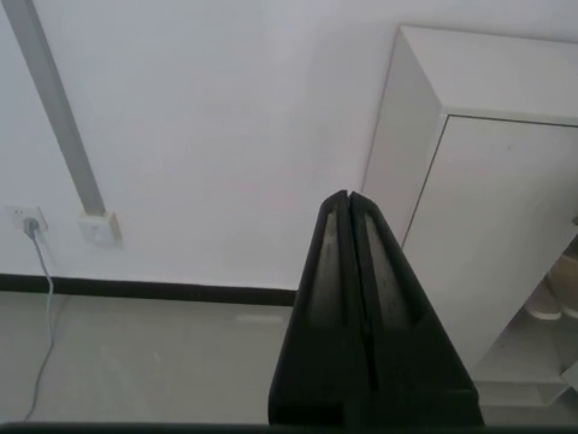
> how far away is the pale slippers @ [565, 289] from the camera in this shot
86.2 centimetres
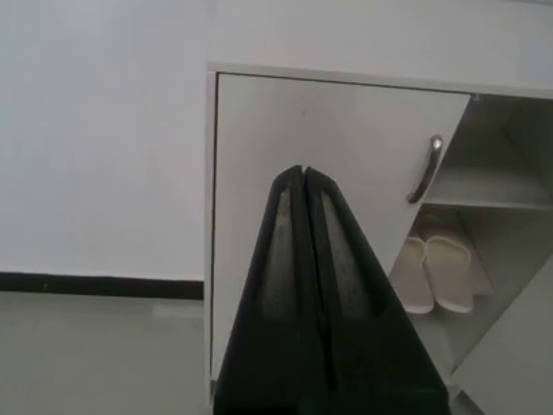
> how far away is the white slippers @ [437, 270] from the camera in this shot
90.1 centimetres
